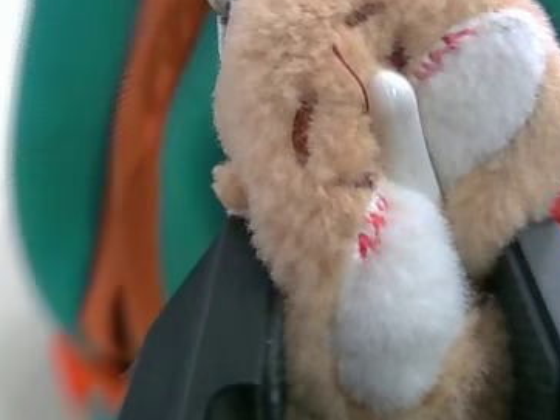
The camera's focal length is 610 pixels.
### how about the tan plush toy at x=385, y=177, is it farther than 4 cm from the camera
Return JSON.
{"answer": true}

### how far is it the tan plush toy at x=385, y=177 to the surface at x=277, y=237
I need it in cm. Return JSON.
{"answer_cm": 1.5}

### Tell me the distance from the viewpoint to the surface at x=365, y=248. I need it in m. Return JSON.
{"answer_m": 0.068}

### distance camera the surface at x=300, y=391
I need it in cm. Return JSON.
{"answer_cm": 6.9}

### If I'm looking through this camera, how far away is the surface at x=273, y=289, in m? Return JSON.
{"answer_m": 0.068}

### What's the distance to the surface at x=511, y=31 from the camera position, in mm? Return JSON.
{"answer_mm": 73}

